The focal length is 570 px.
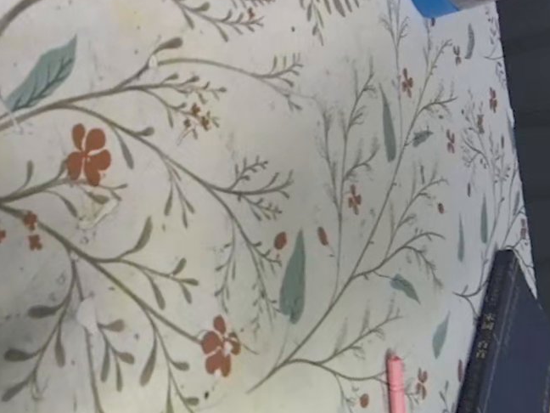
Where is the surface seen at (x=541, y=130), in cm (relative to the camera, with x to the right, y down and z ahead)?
(18.8, -5.4, 54.6)

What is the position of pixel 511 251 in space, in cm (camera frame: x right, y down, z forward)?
(13.7, 2.8, 44.0)

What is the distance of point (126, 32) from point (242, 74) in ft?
0.186

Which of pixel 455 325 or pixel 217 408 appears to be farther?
pixel 455 325

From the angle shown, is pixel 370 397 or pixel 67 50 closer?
pixel 67 50

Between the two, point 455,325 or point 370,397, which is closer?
point 370,397

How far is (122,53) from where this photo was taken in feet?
0.512

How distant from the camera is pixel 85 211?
14.0 cm

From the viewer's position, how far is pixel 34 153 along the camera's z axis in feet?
0.416

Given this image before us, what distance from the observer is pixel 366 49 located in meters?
0.294

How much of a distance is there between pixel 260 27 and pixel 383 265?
0.124 metres

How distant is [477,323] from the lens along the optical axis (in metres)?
0.399

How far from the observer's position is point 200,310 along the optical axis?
0.585 feet

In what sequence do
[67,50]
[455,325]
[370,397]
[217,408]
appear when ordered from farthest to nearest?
[455,325]
[370,397]
[217,408]
[67,50]

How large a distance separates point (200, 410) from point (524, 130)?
44.0 cm

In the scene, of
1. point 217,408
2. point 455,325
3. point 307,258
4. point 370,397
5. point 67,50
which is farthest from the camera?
point 455,325

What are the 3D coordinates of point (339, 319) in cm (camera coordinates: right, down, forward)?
(2.2, 4.3, 25.4)

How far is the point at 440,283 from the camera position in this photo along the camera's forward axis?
35.3cm

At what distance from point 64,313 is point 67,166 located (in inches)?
1.35

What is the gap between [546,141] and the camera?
21.52 inches

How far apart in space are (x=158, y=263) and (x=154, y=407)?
38 mm

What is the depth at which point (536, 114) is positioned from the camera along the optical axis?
0.545 m

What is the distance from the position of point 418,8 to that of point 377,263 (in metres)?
0.140
